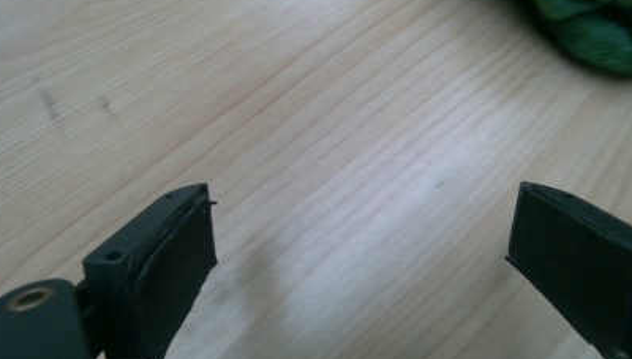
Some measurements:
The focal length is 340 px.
Please determine how far apart the cloth near <598, 27> and pixel <316, 220> are. I'd say 12.8 centimetres.
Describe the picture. Two dark gripper jaws are held open over a pale surface with streaky lines, with part of a dark green, soft-looking item at the top right.
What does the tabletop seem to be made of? It seems to be made of light wood or a wood-look laminate.
Would pixel <188, 239> be more than 20 centimetres from the camera in this shot? nope
Quick one: depth of pixel <188, 336>? Maybe 11.4 centimetres.
Distance of pixel <433, 158> relative to pixel <37, 176>? 16.1 centimetres
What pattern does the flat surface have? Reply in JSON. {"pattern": "wood grain"}
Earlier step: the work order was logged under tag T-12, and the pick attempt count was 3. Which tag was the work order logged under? Tag T-12
